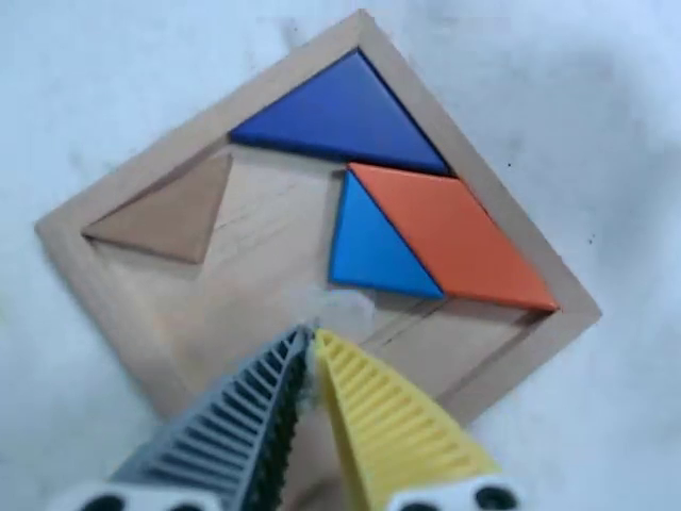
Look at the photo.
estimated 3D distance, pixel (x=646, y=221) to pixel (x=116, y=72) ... 18 centimetres
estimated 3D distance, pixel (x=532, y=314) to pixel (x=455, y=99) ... 7 centimetres
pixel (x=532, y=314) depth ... 15 centimetres
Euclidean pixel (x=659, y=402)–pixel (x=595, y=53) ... 12 centimetres
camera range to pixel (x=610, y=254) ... 15 centimetres
